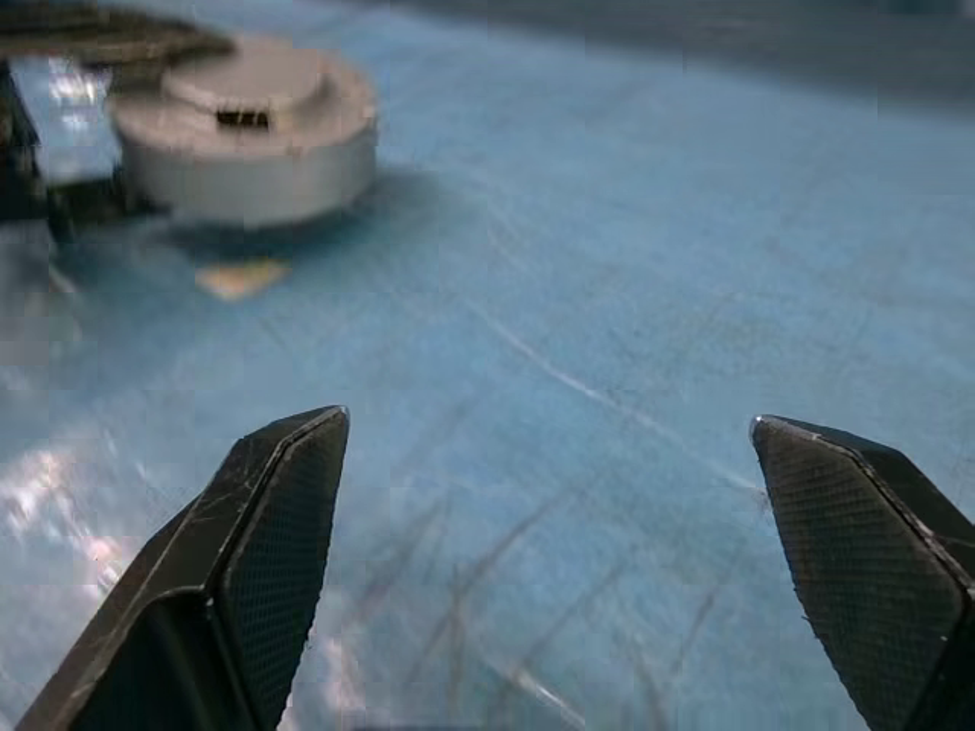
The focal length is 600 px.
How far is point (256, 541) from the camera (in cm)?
6.7
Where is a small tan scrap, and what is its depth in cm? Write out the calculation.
Pixel: (244, 276)
Edge pixels: (199, 285), (283, 275)
Size in the image = √((283 − 199)² + (285 − 275)²) = 85 px
Physical size ≈ 3.3 cm
Distance = focal length × physical size ÷ size in the image = 600 × 3.3 ÷ 85 = 23.3 cm
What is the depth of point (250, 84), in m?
0.207
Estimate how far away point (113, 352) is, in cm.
20.6
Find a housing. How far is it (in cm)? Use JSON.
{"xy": [250, 131], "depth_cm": 20.5}
